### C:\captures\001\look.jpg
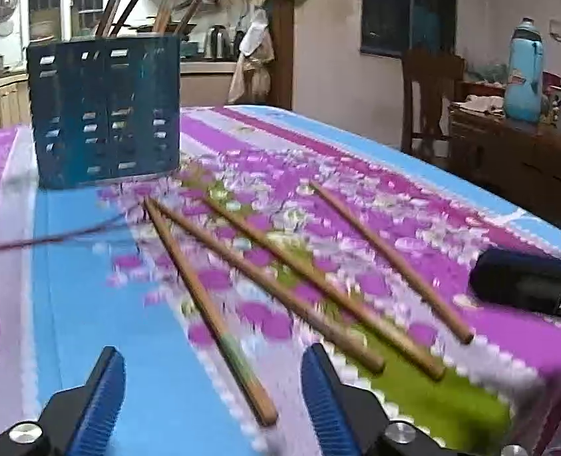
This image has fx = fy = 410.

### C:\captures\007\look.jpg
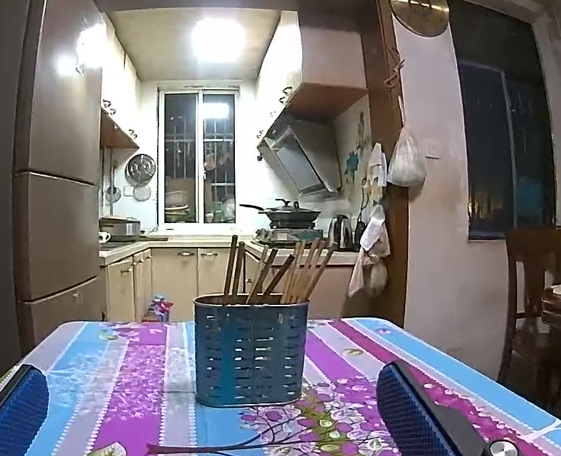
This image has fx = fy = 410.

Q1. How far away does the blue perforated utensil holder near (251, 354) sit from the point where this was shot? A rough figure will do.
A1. 51cm.

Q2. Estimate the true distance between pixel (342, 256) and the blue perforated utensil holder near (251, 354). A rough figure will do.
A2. 159cm.

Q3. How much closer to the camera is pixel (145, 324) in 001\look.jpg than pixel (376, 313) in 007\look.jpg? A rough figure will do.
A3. 179cm.

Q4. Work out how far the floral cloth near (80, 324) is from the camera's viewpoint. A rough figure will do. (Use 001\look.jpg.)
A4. 18cm.

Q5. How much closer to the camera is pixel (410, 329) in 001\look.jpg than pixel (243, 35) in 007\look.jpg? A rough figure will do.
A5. 262cm.

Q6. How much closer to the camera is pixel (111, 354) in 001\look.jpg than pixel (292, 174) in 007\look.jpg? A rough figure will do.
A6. 305cm.

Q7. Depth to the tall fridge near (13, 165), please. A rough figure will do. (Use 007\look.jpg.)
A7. 90cm.

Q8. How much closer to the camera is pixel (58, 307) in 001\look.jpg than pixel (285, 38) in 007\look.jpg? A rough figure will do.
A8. 215cm.

